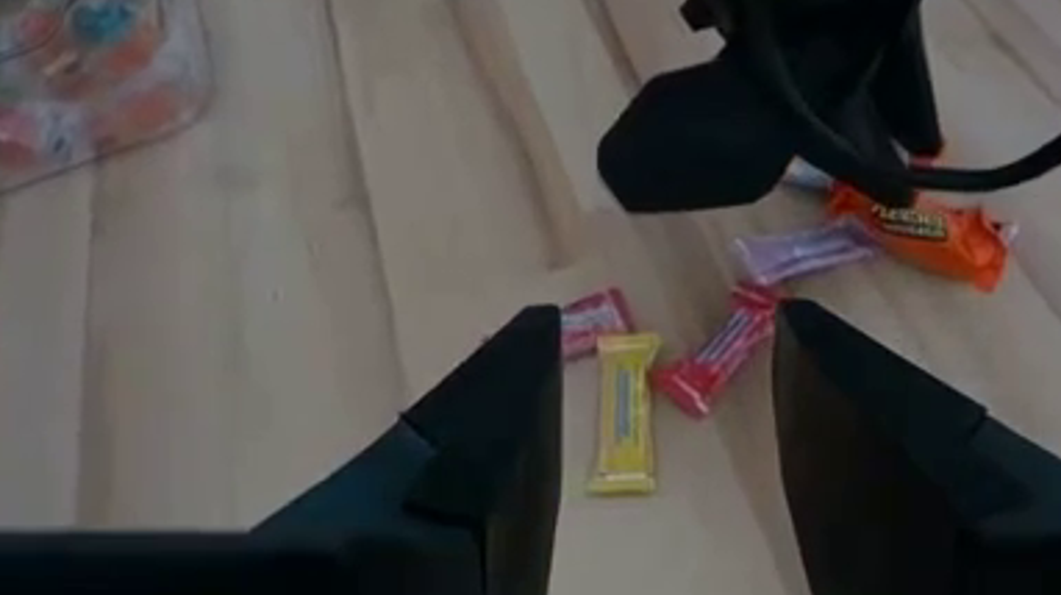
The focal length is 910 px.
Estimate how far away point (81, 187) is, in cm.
46.3
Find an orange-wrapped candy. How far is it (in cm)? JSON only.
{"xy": [951, 240], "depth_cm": 36.4}
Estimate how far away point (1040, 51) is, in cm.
44.3
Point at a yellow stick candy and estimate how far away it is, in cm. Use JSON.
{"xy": [623, 476], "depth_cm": 33.3}
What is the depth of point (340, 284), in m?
0.406
